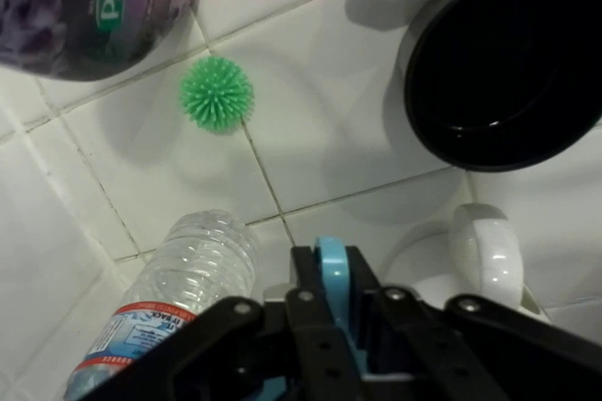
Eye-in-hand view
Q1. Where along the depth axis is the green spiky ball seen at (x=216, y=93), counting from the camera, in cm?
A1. 23.1 cm

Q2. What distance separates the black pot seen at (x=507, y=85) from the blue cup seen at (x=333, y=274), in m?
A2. 0.146 m

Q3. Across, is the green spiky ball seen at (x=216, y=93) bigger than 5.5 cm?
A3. no

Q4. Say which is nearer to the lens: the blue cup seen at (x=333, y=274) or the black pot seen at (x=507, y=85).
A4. the blue cup

